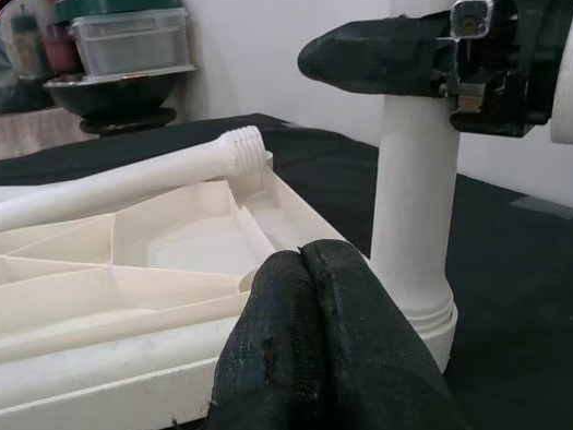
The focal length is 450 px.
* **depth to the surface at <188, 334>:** 18.5 centimeters.
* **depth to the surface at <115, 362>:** 17.3 centimeters.
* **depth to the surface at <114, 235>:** 29.9 centimeters.
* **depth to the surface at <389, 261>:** 20.7 centimeters.
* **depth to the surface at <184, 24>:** 103.8 centimeters.
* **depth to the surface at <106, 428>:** 17.0 centimeters.
